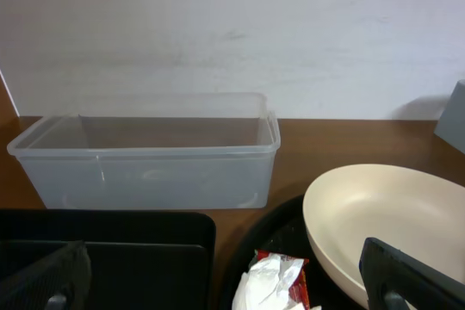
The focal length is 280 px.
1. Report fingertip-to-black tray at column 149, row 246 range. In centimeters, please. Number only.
23.8
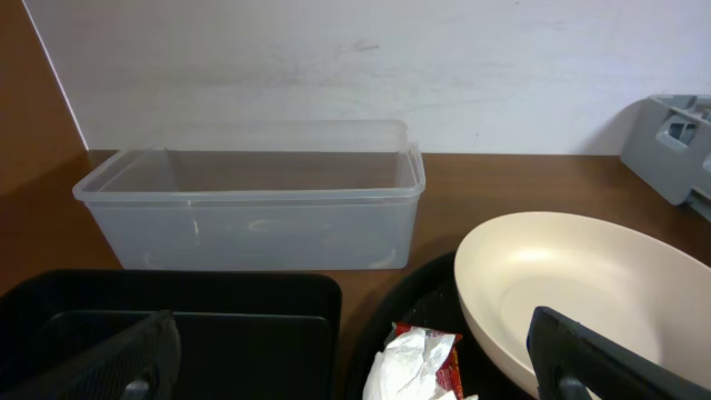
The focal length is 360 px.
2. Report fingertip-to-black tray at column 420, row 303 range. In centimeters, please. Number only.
23.9
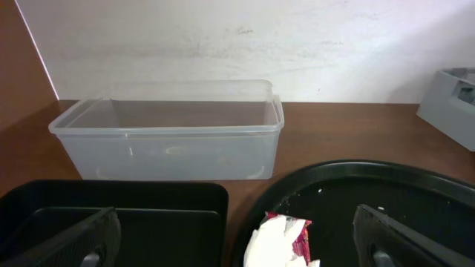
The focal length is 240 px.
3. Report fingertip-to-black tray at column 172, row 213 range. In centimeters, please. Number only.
23.5
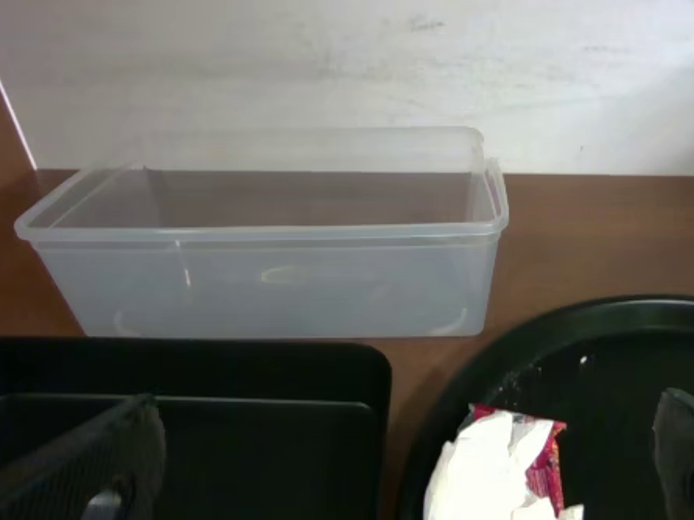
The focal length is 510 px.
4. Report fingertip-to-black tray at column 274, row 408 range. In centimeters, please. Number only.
23.5
